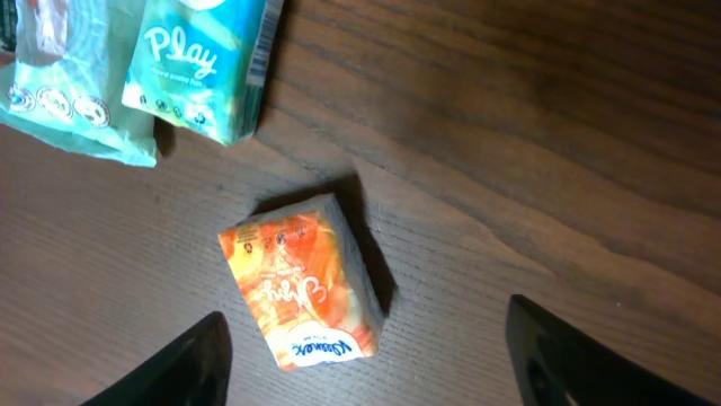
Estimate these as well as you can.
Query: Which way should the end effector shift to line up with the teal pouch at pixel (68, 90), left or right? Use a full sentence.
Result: Measured against the claw, the teal pouch at pixel (68, 90) lies left.
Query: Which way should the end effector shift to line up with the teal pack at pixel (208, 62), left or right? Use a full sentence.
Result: Measured against the claw, the teal pack at pixel (208, 62) lies left.
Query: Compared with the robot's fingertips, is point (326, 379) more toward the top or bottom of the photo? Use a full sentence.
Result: Point (326, 379) is closer to the bottom edge than the robot's fingertips.
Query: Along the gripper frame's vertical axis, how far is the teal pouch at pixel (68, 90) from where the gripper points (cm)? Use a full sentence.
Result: The gripper's vertical error to the teal pouch at pixel (68, 90), expressed in its own frame, is 5.1 cm up.
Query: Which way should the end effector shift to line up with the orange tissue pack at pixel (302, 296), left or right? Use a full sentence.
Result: Measured against the claw, the orange tissue pack at pixel (302, 296) lies left.
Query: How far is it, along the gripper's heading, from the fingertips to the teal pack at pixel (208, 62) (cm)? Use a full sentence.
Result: Only counting the approach direction, the teal pack at pixel (208, 62) is forward of the fingertip plane by 7.7 cm.
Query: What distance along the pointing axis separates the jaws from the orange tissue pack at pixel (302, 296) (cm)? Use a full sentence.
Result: Along the tool axis, the orange tissue pack at pixel (302, 296) sits beyond the tool tip by 5.0 cm.
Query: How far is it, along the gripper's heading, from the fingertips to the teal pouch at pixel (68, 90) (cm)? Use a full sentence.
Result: To be level with the teal pouch at pixel (68, 90), the gripper must still advance 8.1 cm.
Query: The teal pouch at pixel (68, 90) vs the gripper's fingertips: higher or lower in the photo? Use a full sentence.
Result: In the photo, the teal pouch at pixel (68, 90) appears higher than the gripper's fingertips.
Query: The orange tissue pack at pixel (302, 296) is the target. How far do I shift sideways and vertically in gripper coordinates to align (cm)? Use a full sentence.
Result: The alignment correction needed for the orange tissue pack at pixel (302, 296) in the tool frame is 2.3 cm to the left and 2.8 cm down.
